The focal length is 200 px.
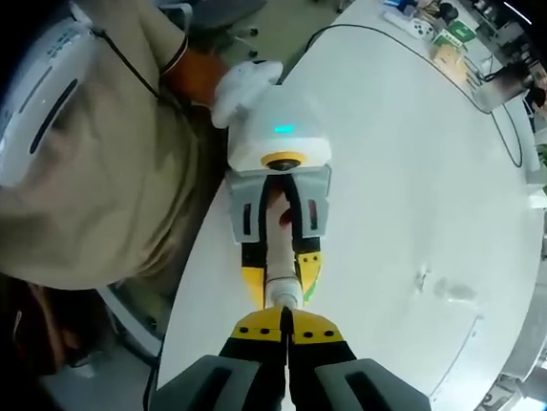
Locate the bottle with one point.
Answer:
[280, 263]

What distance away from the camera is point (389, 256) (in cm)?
22.9

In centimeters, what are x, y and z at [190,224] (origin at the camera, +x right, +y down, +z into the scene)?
(-11.6, 2.5, 26.7)

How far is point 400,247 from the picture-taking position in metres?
0.23

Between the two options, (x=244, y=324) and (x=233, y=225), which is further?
(x=233, y=225)

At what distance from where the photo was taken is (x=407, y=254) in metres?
0.23

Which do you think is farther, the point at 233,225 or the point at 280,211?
the point at 280,211

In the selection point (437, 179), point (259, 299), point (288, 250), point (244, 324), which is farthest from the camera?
point (437, 179)

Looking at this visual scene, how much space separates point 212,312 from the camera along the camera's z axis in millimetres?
217

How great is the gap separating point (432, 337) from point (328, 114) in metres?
0.41

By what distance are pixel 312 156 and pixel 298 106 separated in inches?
1.31

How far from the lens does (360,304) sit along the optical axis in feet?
0.72

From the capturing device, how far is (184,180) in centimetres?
26.8

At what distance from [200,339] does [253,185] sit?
0.682 ft

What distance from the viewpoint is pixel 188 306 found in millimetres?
218

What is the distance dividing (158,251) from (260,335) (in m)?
0.24

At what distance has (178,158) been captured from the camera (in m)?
0.26

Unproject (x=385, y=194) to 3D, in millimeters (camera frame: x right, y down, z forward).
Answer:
(147, -16, 241)
